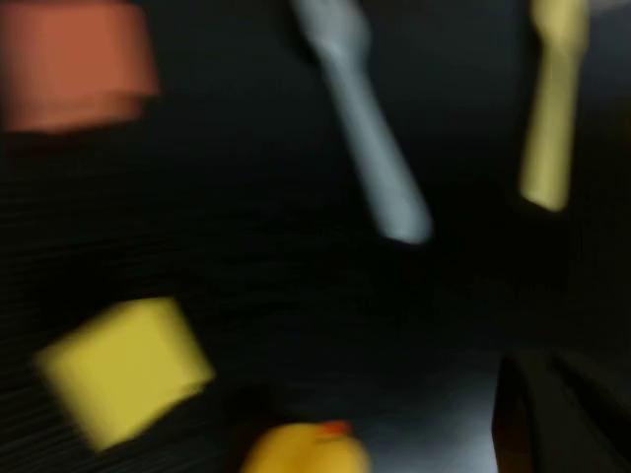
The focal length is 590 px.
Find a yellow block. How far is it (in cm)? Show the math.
Location: (119, 371)
Endpoints: (98, 319), (158, 417)
Span in pixels = √((158 - 98)² + (417 - 319)²) = 115 px
Real span ≈ 4.3 cm
Distance from the camera = focal length · real span / span in pixels = 590 · 4.3 / 115 = 22.1 cm
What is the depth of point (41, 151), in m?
0.248
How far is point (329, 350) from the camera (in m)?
0.303
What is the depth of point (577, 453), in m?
0.075
